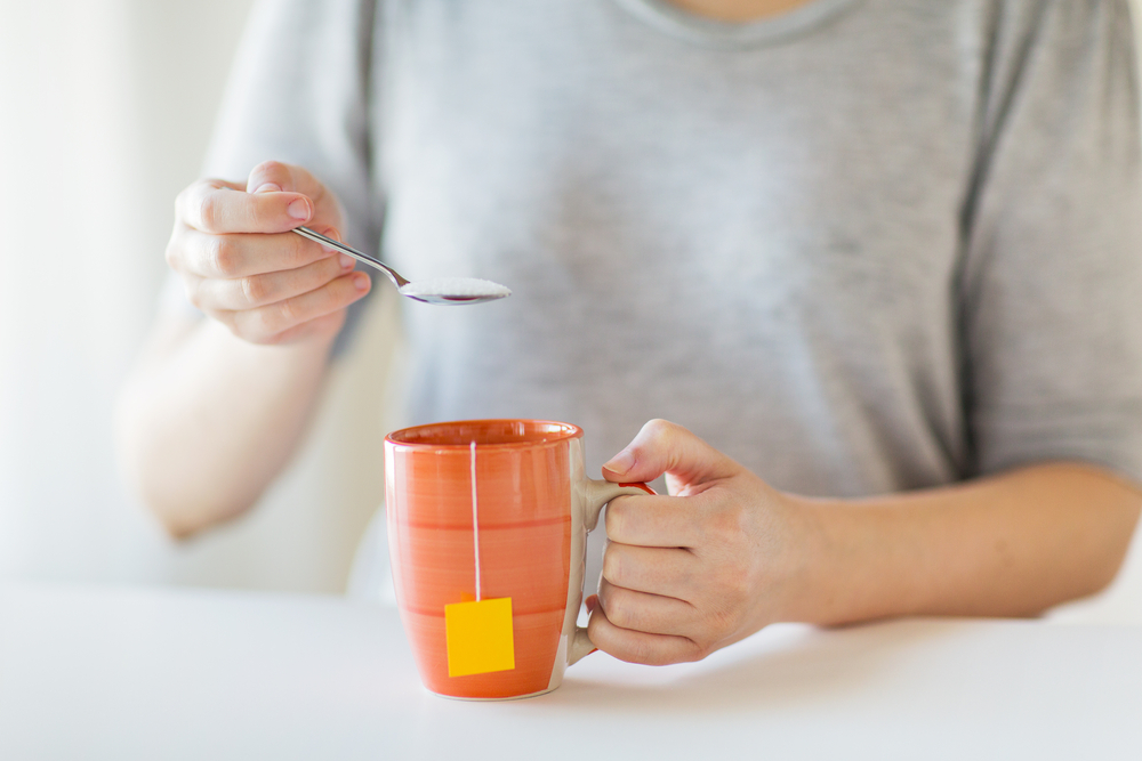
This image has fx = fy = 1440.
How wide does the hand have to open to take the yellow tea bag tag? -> approximately 1.1 inches
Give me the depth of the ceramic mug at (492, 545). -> approximately 21.9 inches
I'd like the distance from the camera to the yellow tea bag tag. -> approximately 22.2 inches
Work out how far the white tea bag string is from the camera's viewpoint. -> approximately 21.8 inches
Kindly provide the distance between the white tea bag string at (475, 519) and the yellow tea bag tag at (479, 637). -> approximately 1.9 inches
